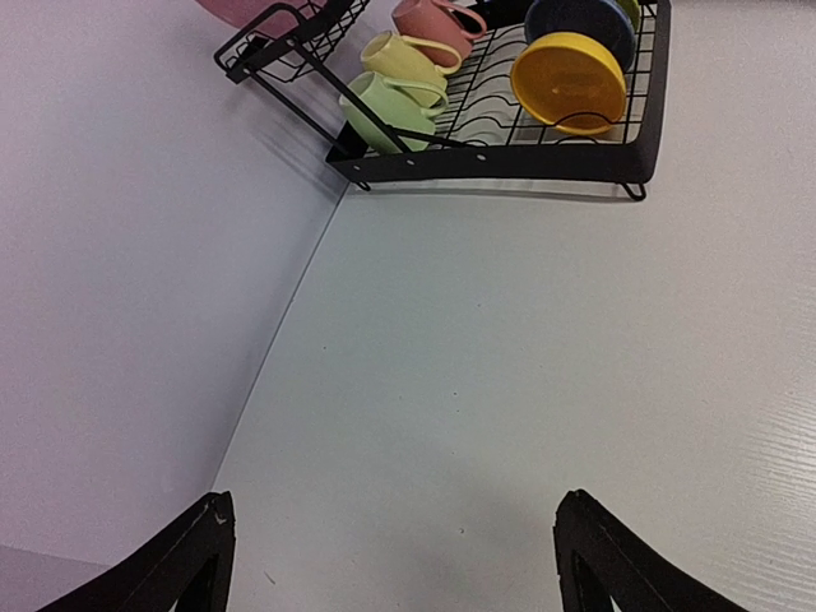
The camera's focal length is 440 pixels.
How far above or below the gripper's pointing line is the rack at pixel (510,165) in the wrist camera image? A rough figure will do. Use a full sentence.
The tool-frame vertical offset from the gripper line to the rack at pixel (510,165) comes out to 37 mm up.
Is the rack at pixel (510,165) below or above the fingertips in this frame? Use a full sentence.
In the frame, the rack at pixel (510,165) is above the fingertips.
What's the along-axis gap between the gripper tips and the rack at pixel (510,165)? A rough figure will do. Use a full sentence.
The fingertips would draw level with the rack at pixel (510,165) after a forward move of 329 mm.
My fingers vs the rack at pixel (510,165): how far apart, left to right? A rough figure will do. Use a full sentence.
Compared with the fingertips, the rack at pixel (510,165) sits off to the side by 103 mm right.
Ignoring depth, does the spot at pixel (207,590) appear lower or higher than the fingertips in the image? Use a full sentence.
The spot at pixel (207,590) is lower in the image.
